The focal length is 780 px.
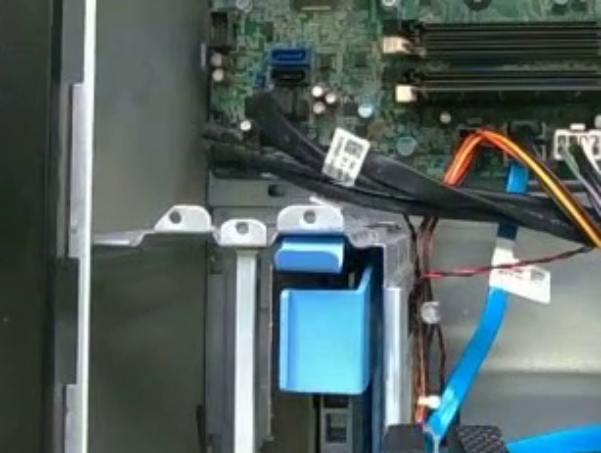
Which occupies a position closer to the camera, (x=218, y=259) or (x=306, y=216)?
(x=306, y=216)

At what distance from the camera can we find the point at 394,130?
33.2cm

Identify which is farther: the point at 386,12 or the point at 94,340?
the point at 386,12

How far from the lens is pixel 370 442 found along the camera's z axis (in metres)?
0.213

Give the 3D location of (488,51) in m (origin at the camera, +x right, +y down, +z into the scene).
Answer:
(0.079, -0.073, 0.316)

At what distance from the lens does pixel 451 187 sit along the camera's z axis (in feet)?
0.866

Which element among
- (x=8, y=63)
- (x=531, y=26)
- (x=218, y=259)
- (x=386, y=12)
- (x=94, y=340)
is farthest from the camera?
(x=218, y=259)

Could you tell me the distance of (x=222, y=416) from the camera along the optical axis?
14.57 inches

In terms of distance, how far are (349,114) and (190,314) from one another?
0.367ft

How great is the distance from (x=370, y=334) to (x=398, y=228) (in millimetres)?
62

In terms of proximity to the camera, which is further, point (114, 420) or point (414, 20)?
point (414, 20)

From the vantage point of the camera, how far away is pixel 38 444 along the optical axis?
0.202 meters

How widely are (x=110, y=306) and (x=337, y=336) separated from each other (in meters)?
0.104

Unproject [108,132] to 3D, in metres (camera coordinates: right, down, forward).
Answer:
(-0.055, -0.028, 0.232)

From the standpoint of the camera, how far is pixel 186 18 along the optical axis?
12.60 inches

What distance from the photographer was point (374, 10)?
1.100 feet

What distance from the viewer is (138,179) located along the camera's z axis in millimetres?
255

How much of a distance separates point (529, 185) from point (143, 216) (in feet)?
0.460

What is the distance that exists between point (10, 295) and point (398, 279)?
0.102 metres

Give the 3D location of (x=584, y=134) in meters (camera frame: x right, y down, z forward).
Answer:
(0.112, -0.036, 0.296)

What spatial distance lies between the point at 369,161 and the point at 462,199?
0.035 meters

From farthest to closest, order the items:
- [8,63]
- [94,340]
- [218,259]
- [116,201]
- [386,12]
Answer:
[218,259] > [386,12] > [94,340] > [116,201] > [8,63]

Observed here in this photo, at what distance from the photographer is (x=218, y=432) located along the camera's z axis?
37.0 cm
